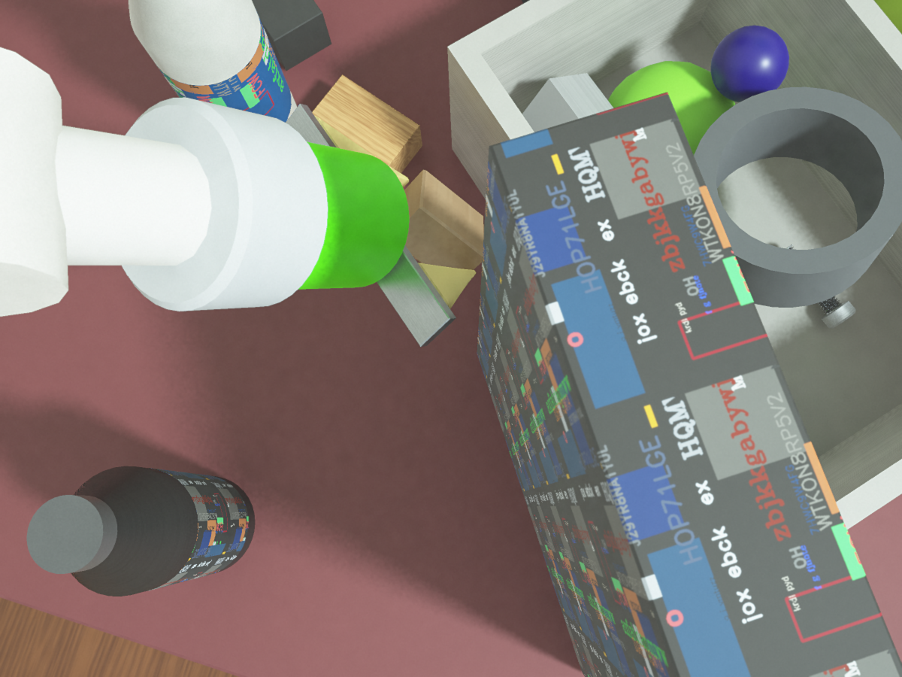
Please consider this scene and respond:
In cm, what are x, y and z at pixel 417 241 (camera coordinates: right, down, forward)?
(-1.7, -4.8, 39.8)

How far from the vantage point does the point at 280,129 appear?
282 millimetres

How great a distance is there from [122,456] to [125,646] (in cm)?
85.0

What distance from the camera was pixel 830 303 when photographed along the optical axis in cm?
48.6

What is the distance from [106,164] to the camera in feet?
0.753

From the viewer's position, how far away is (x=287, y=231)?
27.1 cm

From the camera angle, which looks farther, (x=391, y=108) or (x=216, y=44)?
(x=391, y=108)

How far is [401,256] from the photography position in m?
0.348

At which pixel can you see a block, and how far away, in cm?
[442,226], 39.3 cm

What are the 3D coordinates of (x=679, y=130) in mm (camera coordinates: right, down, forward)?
(61, -55, 212)

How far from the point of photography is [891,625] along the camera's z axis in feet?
1.519

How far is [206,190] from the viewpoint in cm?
26.0

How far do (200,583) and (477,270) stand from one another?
0.254 meters

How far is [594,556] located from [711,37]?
410mm

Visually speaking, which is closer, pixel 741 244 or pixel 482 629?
pixel 741 244

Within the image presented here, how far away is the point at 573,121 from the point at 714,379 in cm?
7.7

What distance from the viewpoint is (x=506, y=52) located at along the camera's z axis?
0.426 meters

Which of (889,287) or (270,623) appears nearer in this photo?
(270,623)
